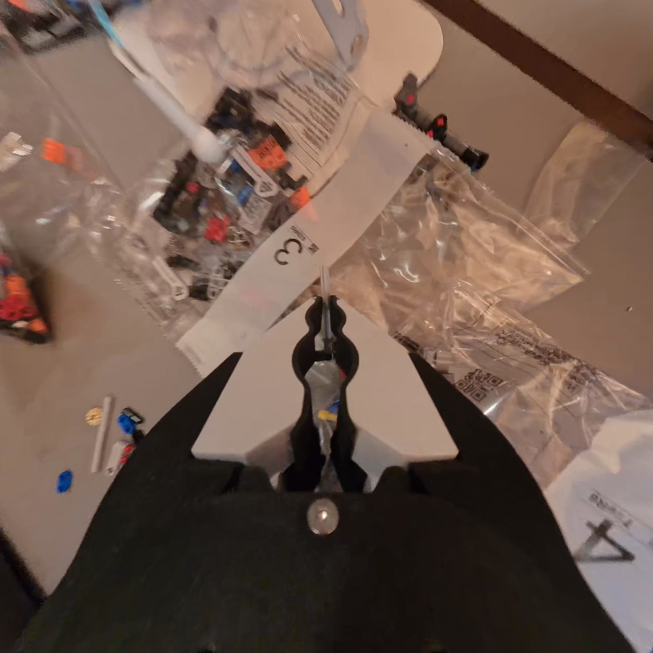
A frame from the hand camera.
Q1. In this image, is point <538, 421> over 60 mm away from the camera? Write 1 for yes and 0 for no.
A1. 1

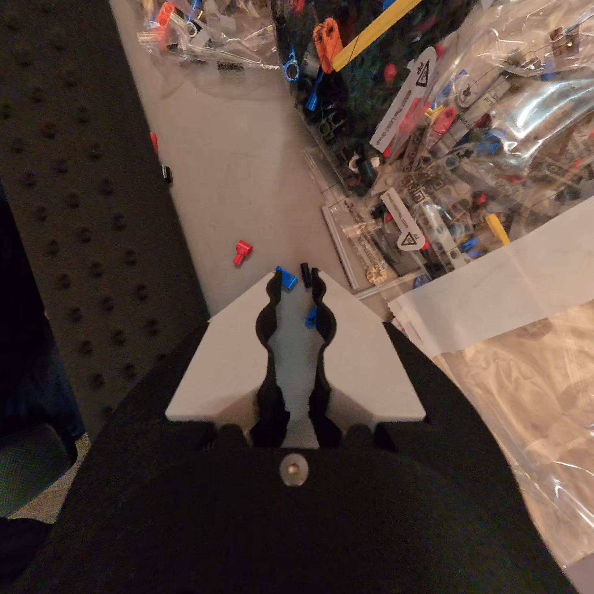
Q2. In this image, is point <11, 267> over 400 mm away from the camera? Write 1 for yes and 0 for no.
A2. 0

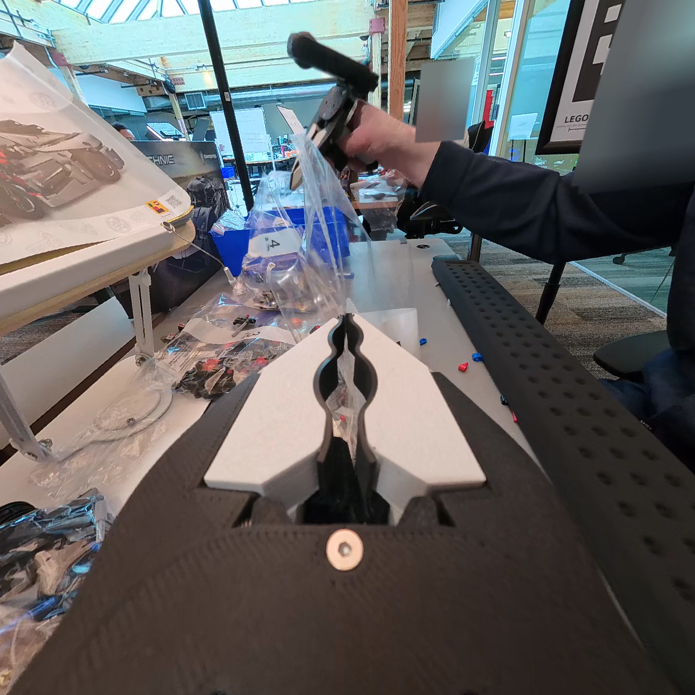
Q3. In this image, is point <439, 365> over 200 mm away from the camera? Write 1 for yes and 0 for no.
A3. 1

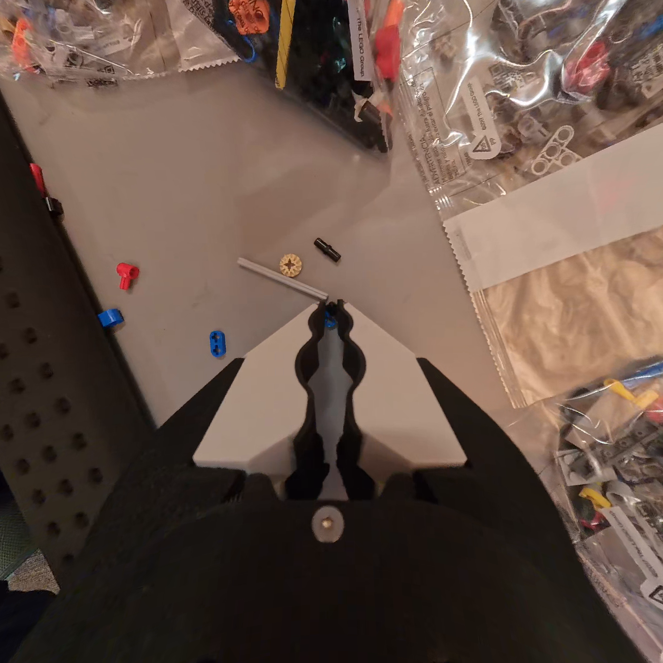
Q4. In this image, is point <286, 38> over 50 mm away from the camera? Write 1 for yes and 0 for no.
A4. 1

